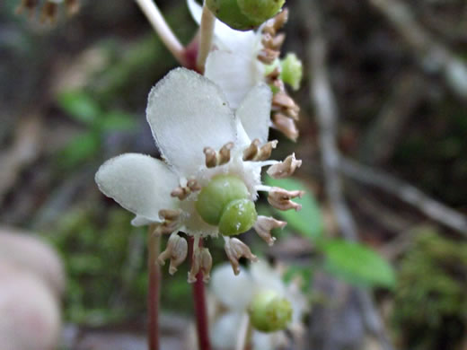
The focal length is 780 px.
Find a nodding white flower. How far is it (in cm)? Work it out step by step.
Position in the image: (201, 169)
Edges: (194, 280), (207, 79)
Size in pixels = √((207 - 194)² + (280 - 79)²) = 201 px
True size ≈ 1.4 cm
Distance from the camera = focal length · true size / size in pixels = 780 · 1.4 / 201 = 5.4 cm
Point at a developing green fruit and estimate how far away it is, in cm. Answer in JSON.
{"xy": [226, 205], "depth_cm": 5.5}
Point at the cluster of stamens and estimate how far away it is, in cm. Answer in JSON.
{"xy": [274, 79], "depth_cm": 6.2}
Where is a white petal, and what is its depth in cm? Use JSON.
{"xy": [189, 118], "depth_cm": 5.5}
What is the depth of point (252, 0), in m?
0.05
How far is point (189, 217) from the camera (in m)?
0.06
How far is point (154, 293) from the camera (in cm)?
6.8
